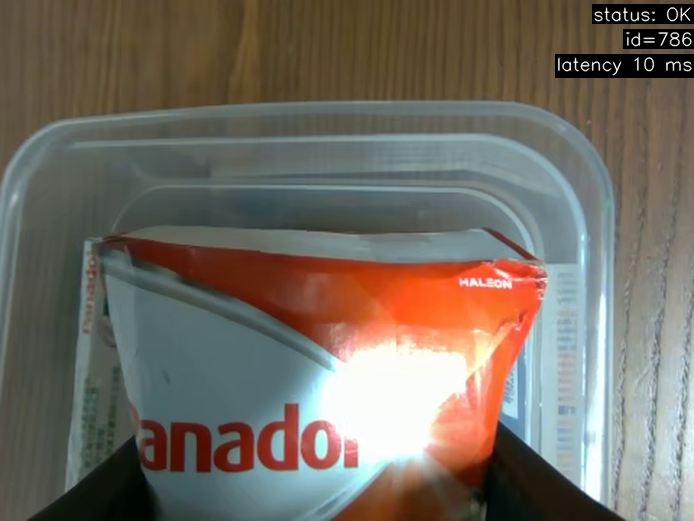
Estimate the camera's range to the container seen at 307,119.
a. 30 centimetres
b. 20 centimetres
b
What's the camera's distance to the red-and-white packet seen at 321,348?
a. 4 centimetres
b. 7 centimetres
b
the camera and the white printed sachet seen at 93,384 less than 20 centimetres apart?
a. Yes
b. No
a
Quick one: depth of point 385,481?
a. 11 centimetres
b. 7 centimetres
b
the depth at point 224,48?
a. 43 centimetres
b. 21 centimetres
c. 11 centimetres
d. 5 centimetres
b
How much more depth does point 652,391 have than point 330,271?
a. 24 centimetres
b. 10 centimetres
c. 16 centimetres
b
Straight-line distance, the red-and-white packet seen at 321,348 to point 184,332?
2 centimetres.
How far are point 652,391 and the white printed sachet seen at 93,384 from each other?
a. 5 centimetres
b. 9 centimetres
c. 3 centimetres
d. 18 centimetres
d
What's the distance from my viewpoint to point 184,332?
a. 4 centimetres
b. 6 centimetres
b
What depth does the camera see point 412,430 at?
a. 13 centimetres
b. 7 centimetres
b
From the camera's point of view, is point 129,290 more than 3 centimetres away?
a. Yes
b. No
a
